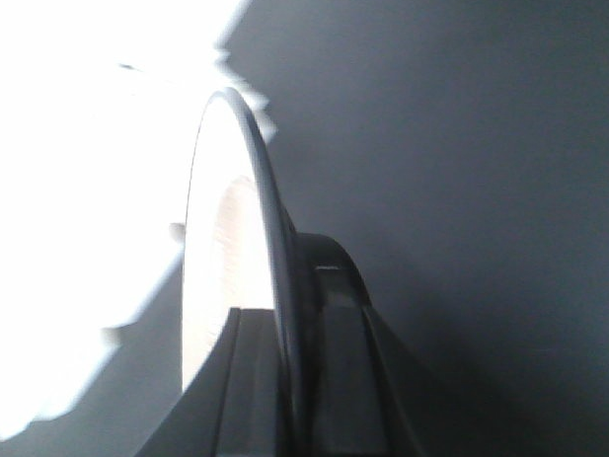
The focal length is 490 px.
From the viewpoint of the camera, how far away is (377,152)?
1.136 feet

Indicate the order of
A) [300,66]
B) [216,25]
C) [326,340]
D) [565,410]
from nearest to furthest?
[326,340] < [565,410] < [300,66] < [216,25]

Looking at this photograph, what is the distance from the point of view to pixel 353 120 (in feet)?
1.252

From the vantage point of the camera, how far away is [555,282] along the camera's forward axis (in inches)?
9.04

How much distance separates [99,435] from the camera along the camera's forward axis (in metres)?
0.560

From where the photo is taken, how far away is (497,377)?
241 mm

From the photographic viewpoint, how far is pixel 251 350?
0.308ft

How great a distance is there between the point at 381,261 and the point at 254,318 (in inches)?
8.49

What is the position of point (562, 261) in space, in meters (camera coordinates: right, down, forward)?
(0.119, 0.015, 0.230)

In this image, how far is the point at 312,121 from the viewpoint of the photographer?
428 millimetres

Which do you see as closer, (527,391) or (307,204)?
(527,391)

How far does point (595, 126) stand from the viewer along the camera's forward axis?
0.234m

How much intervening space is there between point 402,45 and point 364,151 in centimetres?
8.6

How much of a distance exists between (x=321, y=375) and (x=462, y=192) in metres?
0.216

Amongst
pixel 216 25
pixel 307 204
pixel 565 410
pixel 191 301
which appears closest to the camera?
pixel 565 410

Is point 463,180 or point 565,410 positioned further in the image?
point 463,180

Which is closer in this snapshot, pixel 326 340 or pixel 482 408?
pixel 326 340

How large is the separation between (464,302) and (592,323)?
0.062m

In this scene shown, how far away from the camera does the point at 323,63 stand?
0.451m

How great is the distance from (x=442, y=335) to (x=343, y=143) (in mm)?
173

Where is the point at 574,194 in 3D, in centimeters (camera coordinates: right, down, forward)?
(12.8, -1.6, 23.3)

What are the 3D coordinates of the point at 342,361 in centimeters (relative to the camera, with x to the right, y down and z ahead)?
(0.7, 2.4, 9.0)

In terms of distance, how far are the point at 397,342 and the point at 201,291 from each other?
0.179m
